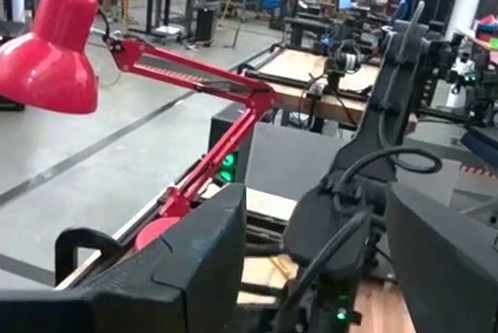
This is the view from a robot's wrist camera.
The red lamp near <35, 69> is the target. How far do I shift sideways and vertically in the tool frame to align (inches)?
10.5 in left, 1.3 in down

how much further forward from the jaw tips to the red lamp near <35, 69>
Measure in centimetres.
33.6 cm

